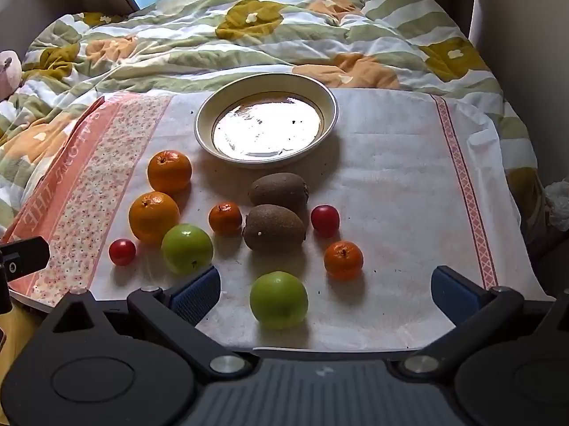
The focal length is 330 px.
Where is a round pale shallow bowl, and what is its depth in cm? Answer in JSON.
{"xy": [260, 121], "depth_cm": 47.0}
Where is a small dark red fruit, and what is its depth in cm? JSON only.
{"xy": [324, 216], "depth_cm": 34.8}
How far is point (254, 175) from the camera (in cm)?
41.4
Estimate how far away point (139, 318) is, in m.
0.071
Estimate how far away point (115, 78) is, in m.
0.921
